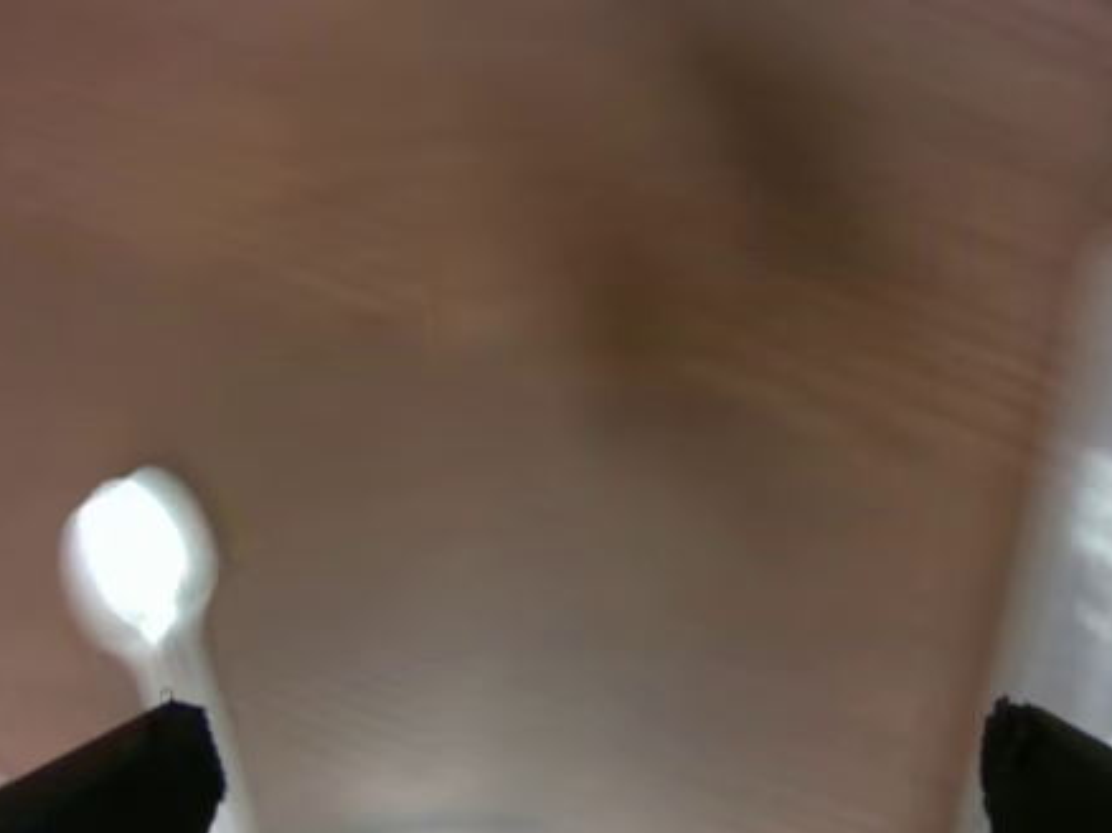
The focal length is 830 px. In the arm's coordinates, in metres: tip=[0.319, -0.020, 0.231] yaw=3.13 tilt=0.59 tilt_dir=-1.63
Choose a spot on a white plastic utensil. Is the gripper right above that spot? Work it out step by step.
White plastic utensil: pixel (140, 549)
Where the gripper would land: (566, 619)
Offset right in the image ≈ -0.174 m
Offset up in the image ≈ 0.026 m
Image right, in the arm's axes = (cos(yaw), sin(yaw)) = (cos(3.13), sin(3.13)) = (-1.000, 0.012)
Image up, in the arm's axes = (-sin(yaw), cos(yaw)) = (-0.012, -1.000)
Move = offset right × image right + offset up × image up = -0.174 × (-1.000, 0.012) + 0.026 × (-0.012, -1.000) = (0.174, -0.028) m
Target = tip + move = (0.319, -0.020) + (0.174, -0.028) = (0.493, -0.048) m
Distance to move = √(0.174² + (-0.028)²) = 0.176 m
Lined up (within 0.02 m)? 0.176 ≥ 0.02, so no
